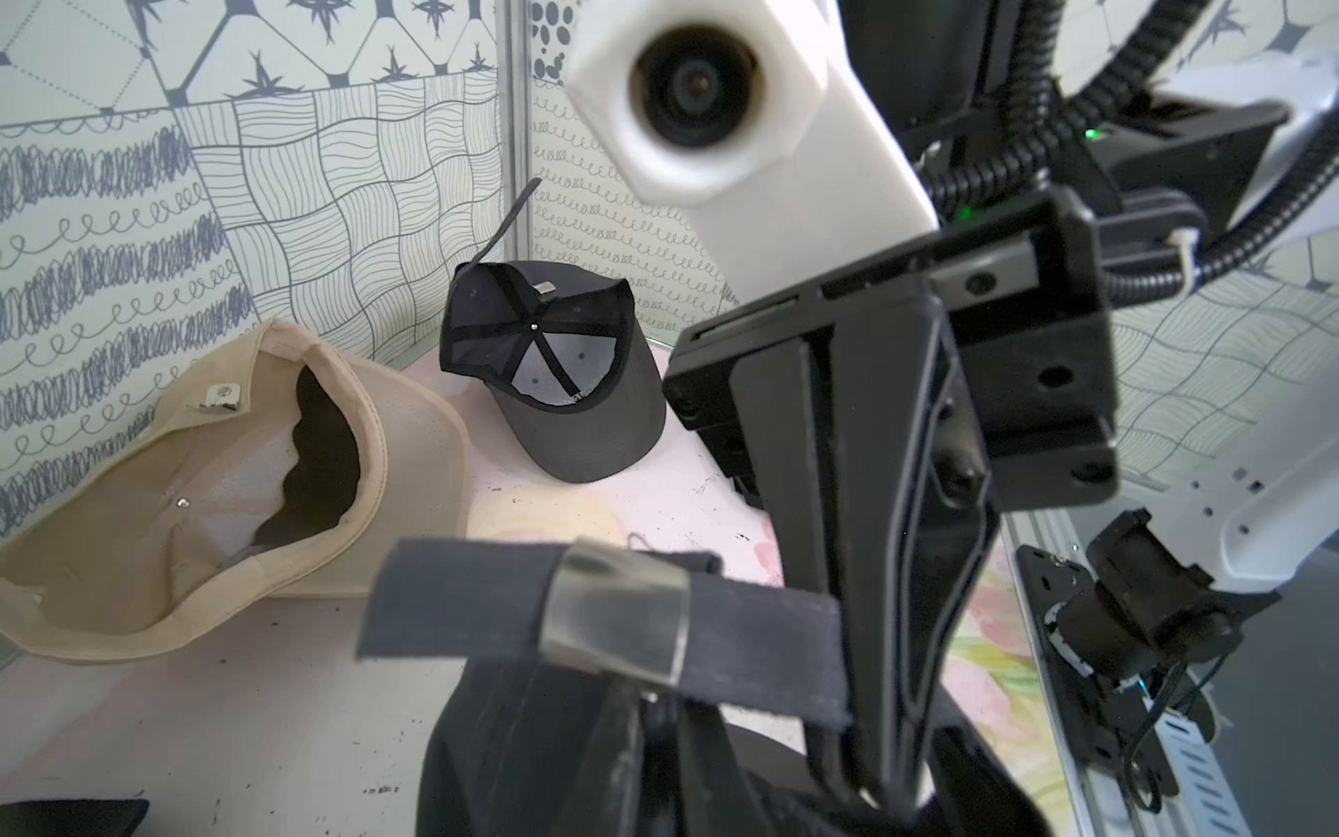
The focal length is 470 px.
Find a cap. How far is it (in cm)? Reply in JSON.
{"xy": [541, 333], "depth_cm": 60.1}
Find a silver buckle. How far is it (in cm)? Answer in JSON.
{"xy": [616, 629], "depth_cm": 6.7}
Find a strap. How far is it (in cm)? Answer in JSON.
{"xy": [788, 655], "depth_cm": 7.2}
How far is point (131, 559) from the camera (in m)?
0.321
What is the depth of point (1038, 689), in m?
0.400
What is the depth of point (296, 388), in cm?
39.9
